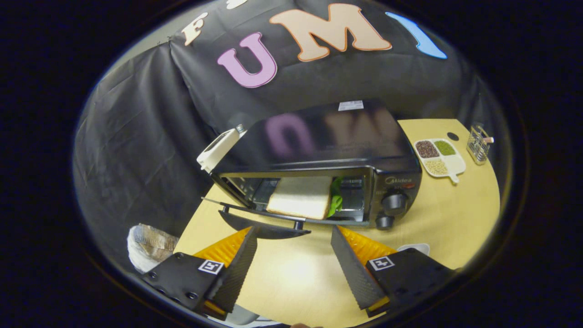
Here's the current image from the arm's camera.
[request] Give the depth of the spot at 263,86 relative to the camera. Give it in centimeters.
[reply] 56.7cm
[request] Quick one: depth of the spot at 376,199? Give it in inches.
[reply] 5.9in
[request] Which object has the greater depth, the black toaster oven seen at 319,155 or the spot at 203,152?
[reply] the spot at 203,152
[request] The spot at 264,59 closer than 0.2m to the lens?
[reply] no
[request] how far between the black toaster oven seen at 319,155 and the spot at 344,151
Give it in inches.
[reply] 1.1in
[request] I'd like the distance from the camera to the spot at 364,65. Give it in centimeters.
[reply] 35.2cm
